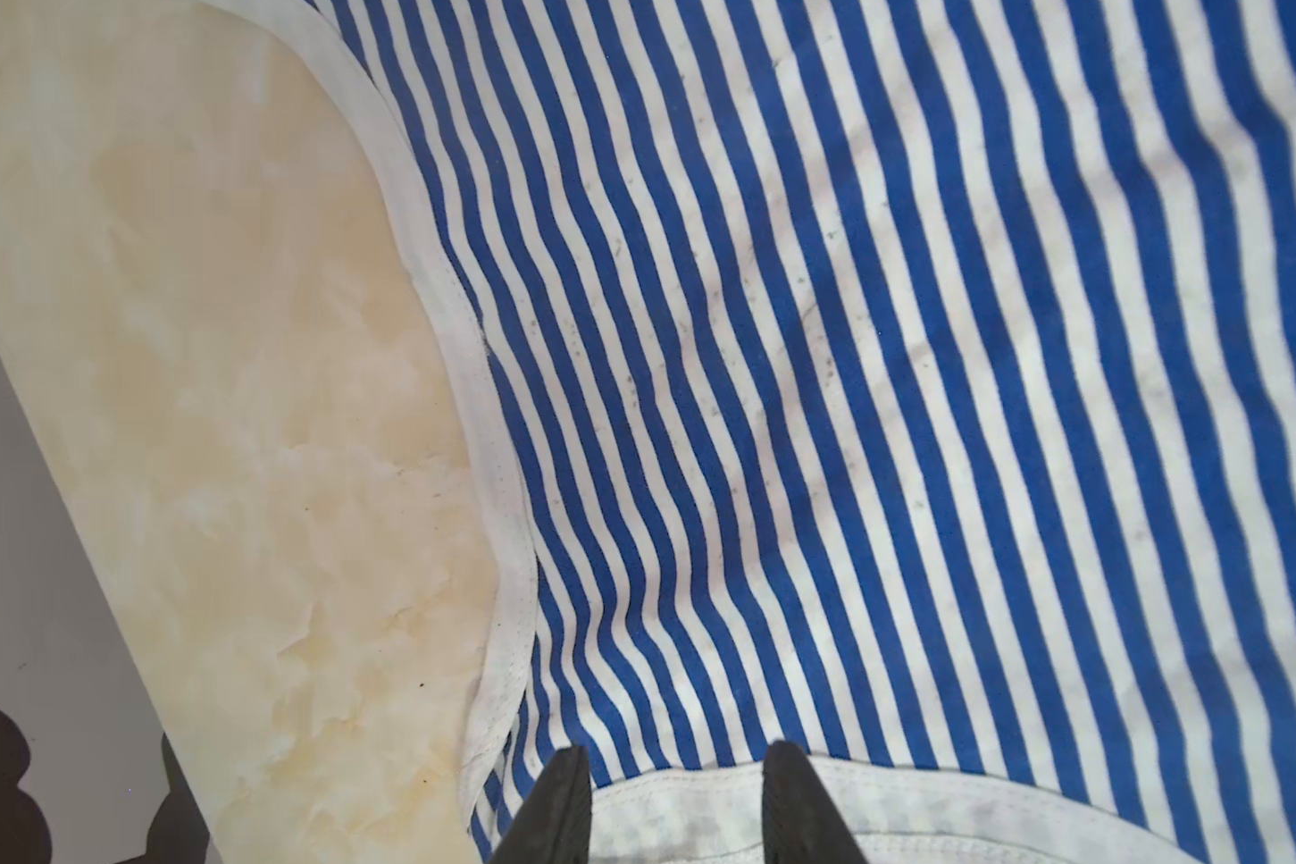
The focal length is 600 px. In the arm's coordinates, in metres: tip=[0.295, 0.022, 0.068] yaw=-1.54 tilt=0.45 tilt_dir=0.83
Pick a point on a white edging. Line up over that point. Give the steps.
White edging: at (984, 834)
Spot straight below the gripper: (741, 625)
Error right in the image ≈ 0.058 m
Error up in the image ≈ -0.041 m
Image right, in the arm's axes = (cos(yaw), sin(yaw)) = (cos(-1.54), sin(-1.54)) = (0.031, -1.000)
Image up, in the arm's axes = (-sin(yaw), cos(yaw)) = (1.000, 0.031)
Move = error right × image right + error up × image up = 0.058 × (0.031, -1.000) + (-0.041) × (1.000, 0.031) = (-0.039, -0.059) m
Target = tip + move = (0.295, 0.022) + (-0.039, -0.059) = (0.256, -0.037) m
Distance to move = √((-0.039)² + (-0.059)²) = 0.071 m
Lined up already (within 0.02 m)? 0.071 ≥ 0.02, so no
